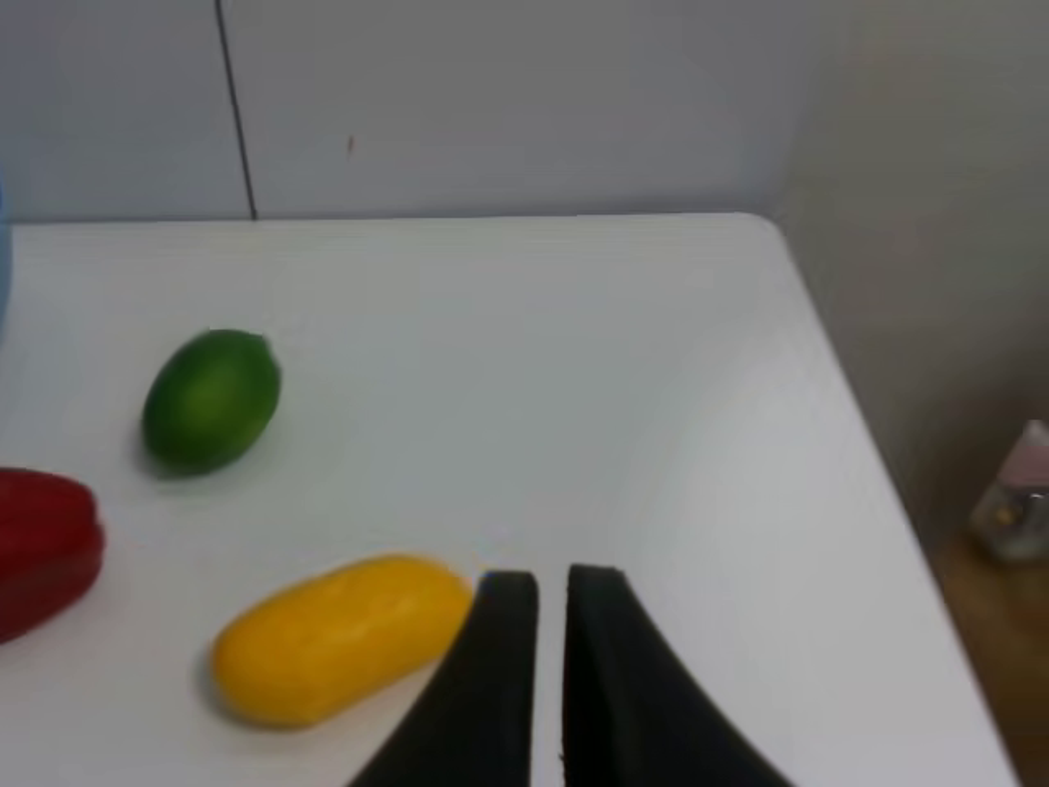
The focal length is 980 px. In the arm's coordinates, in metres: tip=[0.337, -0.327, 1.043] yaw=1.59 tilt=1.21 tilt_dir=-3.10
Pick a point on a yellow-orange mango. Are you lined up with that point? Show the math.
Yellow-orange mango: at (341, 636)
Where the gripper would land, going straight down: below the picture
Gap right in the picture: about -0.092 m
Gap up in the picture: about 0.166 m
Picture right, in the arm's axes = (cos(yaw), sin(yaw)) = (cos(1.59), sin(1.59)) = (-0.019, 1.000)
Picture up, in the arm's axes = (-sin(yaw), cos(yaw)) = (-1.000, -0.019)
Move = gap right * picture right + gap up * picture up = -0.092 * (-0.019, 1.000) + 0.166 * (-1.000, -0.019) = (-0.164, -0.095) m
Target = tip + move = (0.337, -0.327) + (-0.164, -0.095) = (0.173, -0.422) m
Length of the move = sqrt((-0.164)^2 + (-0.095)^2) = 0.190 m
Lined up (within 0.02 m)? 0.190 >= 0.02, so no
